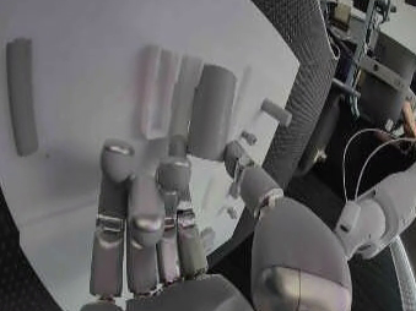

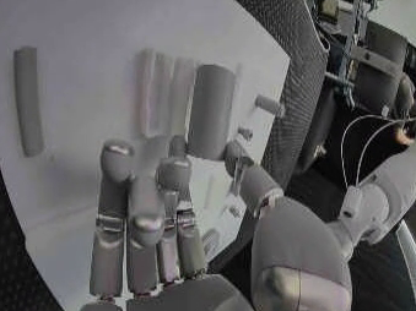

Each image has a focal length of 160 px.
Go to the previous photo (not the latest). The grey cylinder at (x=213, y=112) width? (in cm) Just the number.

3.0

